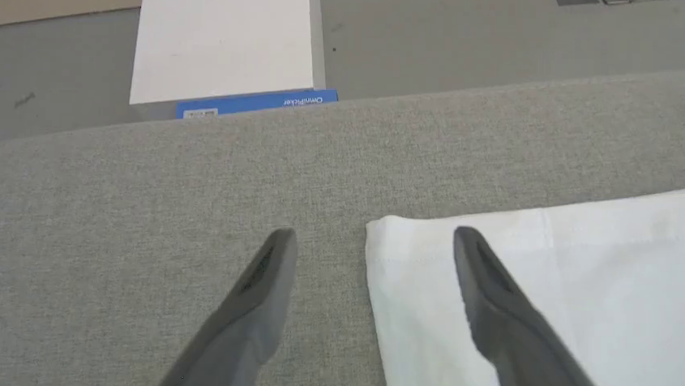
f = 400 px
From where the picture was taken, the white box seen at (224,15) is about 52.7 cm away.
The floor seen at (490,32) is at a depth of 66.3 cm.
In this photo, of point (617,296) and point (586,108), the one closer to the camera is point (617,296).
